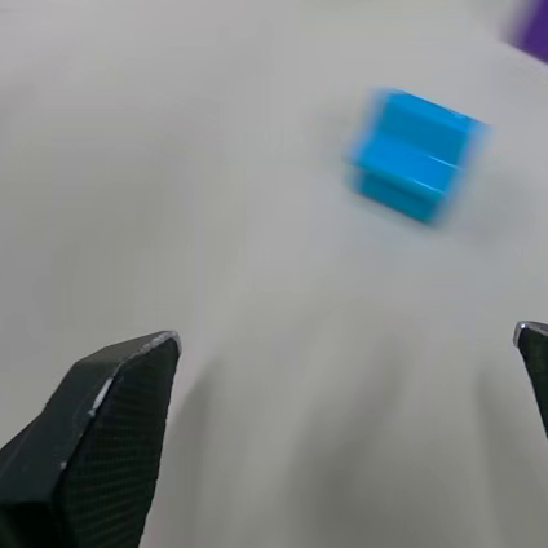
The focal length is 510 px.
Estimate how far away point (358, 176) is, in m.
0.15
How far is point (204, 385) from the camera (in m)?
0.13
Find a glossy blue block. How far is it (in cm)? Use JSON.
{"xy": [412, 151], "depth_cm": 15.1}
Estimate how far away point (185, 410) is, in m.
0.12
